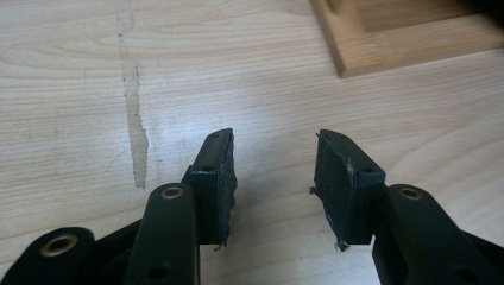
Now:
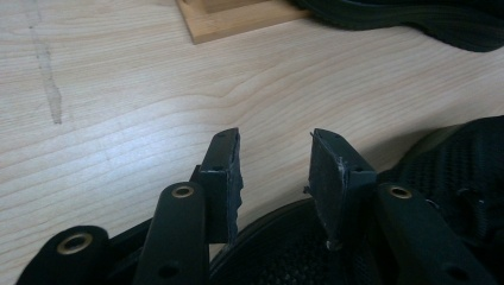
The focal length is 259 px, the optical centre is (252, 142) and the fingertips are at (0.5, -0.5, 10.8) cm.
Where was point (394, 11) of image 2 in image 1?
out of view
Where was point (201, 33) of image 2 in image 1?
[358, 64]
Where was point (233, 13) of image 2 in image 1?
[407, 34]
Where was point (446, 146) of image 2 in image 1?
out of view
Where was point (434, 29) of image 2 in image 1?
out of view
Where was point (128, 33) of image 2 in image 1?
[246, 53]
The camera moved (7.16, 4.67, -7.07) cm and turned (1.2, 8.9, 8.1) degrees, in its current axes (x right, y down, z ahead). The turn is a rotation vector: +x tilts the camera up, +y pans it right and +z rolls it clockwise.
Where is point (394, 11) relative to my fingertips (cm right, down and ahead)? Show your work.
In image 1: out of view, so can't triangulate
Estimated depth ≈ 23.7 cm
Right of the camera ≈ 13.1 cm
Down from the camera ≈ -12.2 cm
From the fingertips = (right, down, depth) - fingertips = (13.1, -12.2, 23.7) - (0.5, -0.5, 10.8) = (12.6, -11.7, 12.9) cm
Between the fingers? no
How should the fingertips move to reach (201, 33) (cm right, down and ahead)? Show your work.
In image 1: (358, 64)
Lens distortion: small
Corrected for the turn = (358, 64) rotated by (-1.2, -8.9, -8.1) degrees = (302, 63)
Disparity in x = 302 - 201 = 101 px
Pixels from centre = 302 - 252 = 50 px
Depth = (focal length × move right - pixels from centre × move ahead) / disparity = (259 × 7.16 - 50 × (-7.07)) / 101 = (1854.44 - (-353.5)) / 101 = 2207.94 / 101 = 21.9 cm
Right of the camera = (x - centre x) × depth / focal length = (201 - 252) × 21.9 / 259 = -4.3 cm
Down from the camera = (y - centre y) × depth / focal length = (33 - 142) × 21.9 / 259 = -9.2 cm
From the fingertips = (right, down, depth) - fingertips = (-4.3, -9.2, 21.9) - (0.5, -0.5, 10.8) = (-4.8, -8.7, 11.1) cm
Between the fingers? no
